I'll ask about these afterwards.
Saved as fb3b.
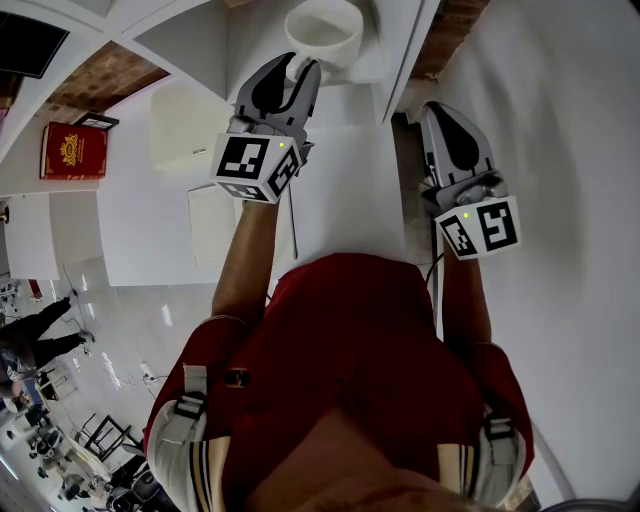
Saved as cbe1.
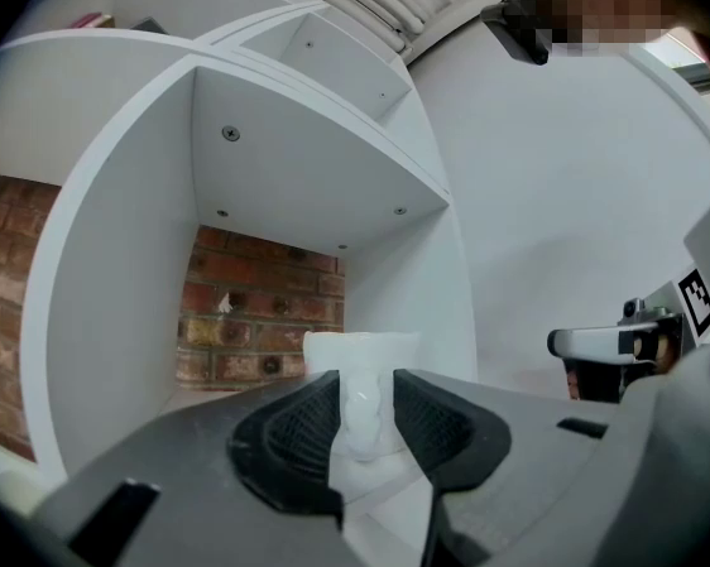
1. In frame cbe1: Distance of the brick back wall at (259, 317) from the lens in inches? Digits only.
13.4
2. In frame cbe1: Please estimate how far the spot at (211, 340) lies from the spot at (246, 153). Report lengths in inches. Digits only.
11.8
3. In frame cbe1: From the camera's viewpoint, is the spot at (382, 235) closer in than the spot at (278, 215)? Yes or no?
no
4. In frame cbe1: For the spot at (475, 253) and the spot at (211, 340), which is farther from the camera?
spot at (475, 253)
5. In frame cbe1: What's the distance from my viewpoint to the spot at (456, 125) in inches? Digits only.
22.4
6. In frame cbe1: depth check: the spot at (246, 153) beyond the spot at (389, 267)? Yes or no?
no
